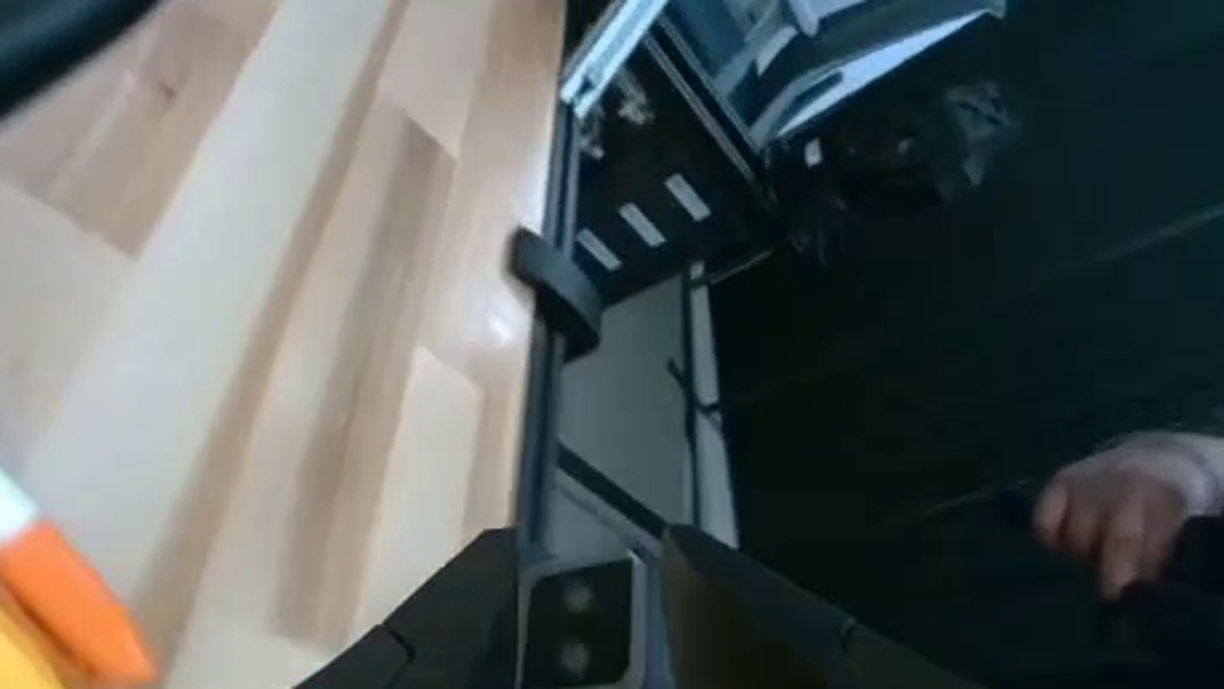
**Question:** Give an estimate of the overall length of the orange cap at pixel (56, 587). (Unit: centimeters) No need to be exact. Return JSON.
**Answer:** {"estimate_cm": 4}

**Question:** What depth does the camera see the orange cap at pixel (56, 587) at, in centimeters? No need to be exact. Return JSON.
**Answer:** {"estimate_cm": 15}

